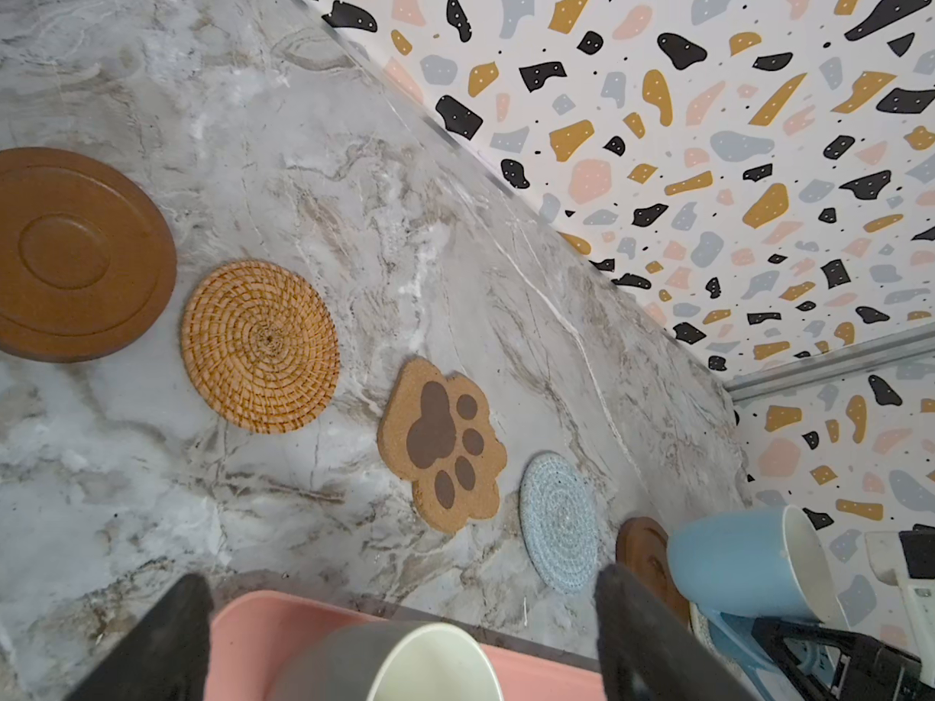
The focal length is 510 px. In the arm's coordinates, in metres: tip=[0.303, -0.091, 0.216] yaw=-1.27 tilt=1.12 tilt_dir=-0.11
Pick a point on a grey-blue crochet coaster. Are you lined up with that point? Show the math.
Grey-blue crochet coaster: pixel (555, 506)
Spot straight below the gripper: (107, 618)
Offset right in the picture ≈ 0.337 m
Offset up in the picture ≈ 0.076 m
Picture right, in the arm's axes = (cos(yaw), sin(yaw)) = (cos(-1.27), sin(-1.27)) = (0.296, -0.955)
Picture up, in the arm's axes = (-sin(yaw), cos(yaw)) = (0.955, 0.296)
Move = offset right · picture right + offset up · picture up = 0.337 · (0.296, -0.955) + 0.076 · (0.955, 0.296) = (0.172, -0.299) m
Target = tip + move = (0.303, -0.091) + (0.172, -0.299) = (0.475, -0.390) m
Length of the move = √(0.172² + (-0.299)²) = 0.345 m
Lined up (within 0.02 m)? 0.345 ≥ 0.02, so no
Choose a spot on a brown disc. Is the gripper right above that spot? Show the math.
Brown disc: pixel (50, 249)
Spot straight below the gripper: (107, 618)
Offset right in the picture ≈ -0.067 m
Offset up in the picture ≈ 0.154 m
Picture right, in the arm's axes = (cos(yaw), sin(yaw)) = (cos(-1.27), sin(-1.27)) = (0.296, -0.955)
Picture up, in the arm's axes = (-sin(yaw), cos(yaw)) = (0.955, 0.296)
Move = offset right · picture right + offset up · picture up = -0.067 · (0.296, -0.955) + 0.154 · (0.955, 0.296) = (0.127, 0.110) m
Target = tip + move = (0.303, -0.091) + (0.127, 0.110) = (0.430, 0.019) m
Length of the move = √(0.127² + 0.110²) = 0.168 m
Lined up (within 0.02 m)? 0.168 ≥ 0.02, so no
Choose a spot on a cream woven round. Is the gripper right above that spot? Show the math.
Cream woven round: pixel (260, 340)
Spot straight below the gripper: (107, 618)
Offset right in the picture ≈ 0.051 m
Offset up in the picture ≈ 0.141 m
Picture right, in the arm's axes = (cos(yaw), sin(yaw)) = (cos(-1.27), sin(-1.27)) = (0.296, -0.955)
Picture up, in the arm's axes = (-sin(yaw), cos(yaw)) = (0.955, 0.296)
Move = offset right · picture right + offset up · picture up = 0.051 · (0.296, -0.955) + 0.141 · (0.955, 0.296) = (0.150, -0.007) m
Target = tip + move = (0.303, -0.091) + (0.150, -0.007) = (0.453, -0.098) m
Length of the move = √(0.150² + (-0.007)²) = 0.150 m
Lined up (within 0.02 m)? 0.150 ≥ 0.02, so no
